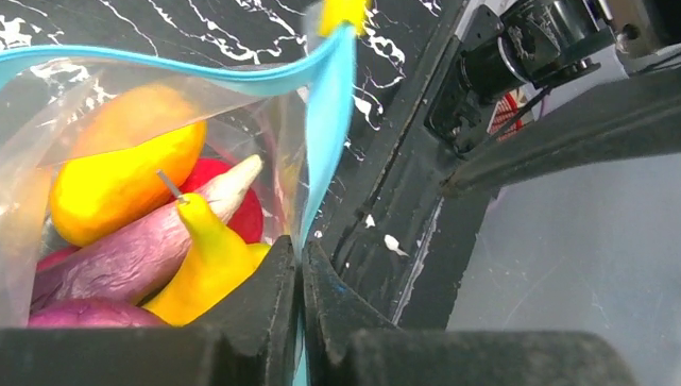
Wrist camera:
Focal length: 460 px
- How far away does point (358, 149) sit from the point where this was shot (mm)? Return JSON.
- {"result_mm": 429}
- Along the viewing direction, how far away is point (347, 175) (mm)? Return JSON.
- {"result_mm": 416}
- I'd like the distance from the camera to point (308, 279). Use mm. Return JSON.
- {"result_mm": 104}
